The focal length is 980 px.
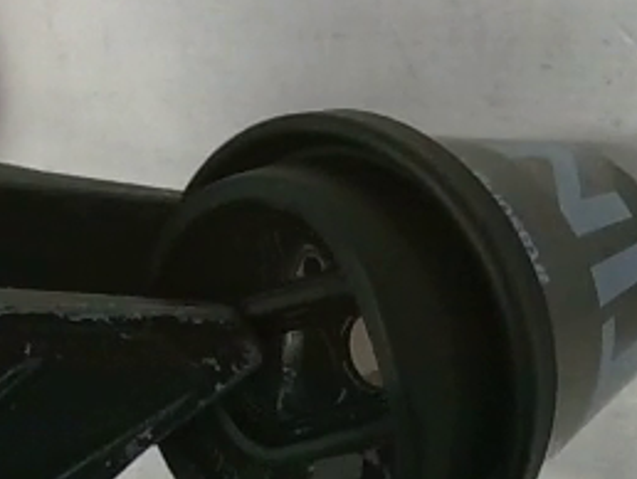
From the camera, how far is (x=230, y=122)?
32.4 centimetres

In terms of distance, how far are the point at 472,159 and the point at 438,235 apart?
2.1cm

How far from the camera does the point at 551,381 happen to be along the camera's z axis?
157mm

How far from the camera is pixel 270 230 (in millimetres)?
169

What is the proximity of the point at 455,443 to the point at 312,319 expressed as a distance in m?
0.033

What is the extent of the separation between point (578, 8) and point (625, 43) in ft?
0.049

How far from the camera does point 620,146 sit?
232 mm

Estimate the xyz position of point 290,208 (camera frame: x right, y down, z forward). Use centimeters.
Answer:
(-0.4, -0.5, 16.0)

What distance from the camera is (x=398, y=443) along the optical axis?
148mm

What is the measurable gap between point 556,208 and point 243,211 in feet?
0.187

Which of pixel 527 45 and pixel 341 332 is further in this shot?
pixel 527 45

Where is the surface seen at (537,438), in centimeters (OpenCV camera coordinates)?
(3.6, 3.2, 15.5)

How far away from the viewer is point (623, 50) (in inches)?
8.96

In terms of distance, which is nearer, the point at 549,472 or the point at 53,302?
the point at 53,302

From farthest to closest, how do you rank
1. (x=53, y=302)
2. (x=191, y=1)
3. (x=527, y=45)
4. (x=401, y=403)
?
1. (x=191, y=1)
2. (x=527, y=45)
3. (x=53, y=302)
4. (x=401, y=403)

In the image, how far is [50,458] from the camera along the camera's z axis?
172mm

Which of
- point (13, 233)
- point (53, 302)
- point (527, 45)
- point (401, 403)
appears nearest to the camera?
point (401, 403)

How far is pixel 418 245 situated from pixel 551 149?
0.071 meters

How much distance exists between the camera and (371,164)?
0.166m

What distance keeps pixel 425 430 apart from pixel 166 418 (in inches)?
2.04

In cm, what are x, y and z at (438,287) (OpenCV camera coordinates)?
(1.9, 0.8, 15.1)

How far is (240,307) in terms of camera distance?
176 millimetres
